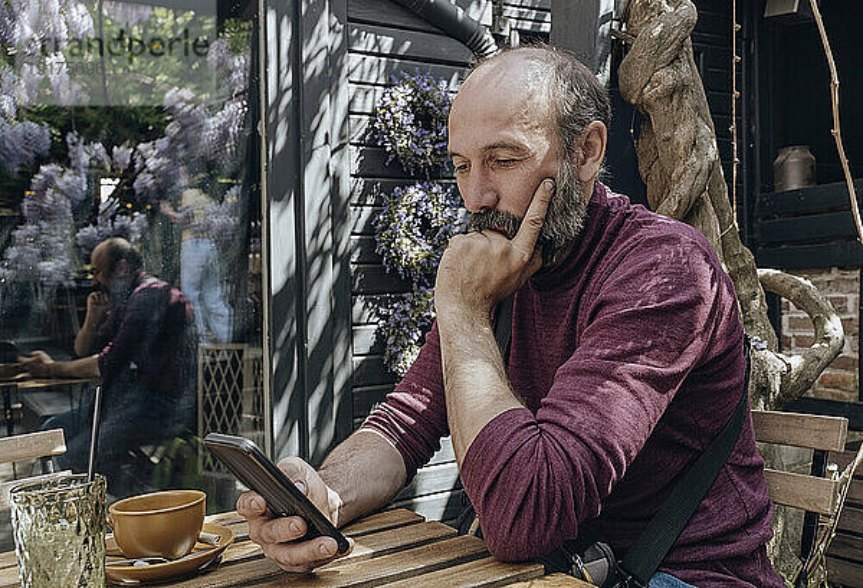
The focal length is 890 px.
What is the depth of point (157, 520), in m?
1.183
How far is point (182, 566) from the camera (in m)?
1.154
